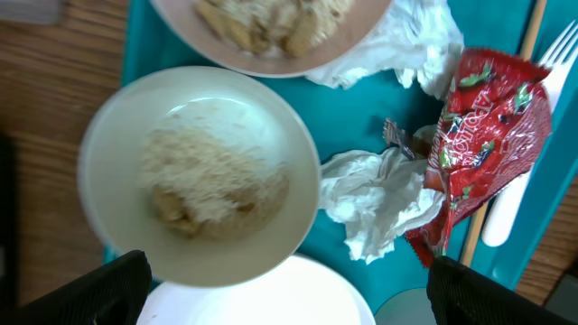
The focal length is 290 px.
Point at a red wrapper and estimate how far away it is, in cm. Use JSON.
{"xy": [483, 135], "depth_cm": 15.2}
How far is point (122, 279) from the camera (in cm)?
8.0
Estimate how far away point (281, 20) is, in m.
0.156
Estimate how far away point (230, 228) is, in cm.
19.0
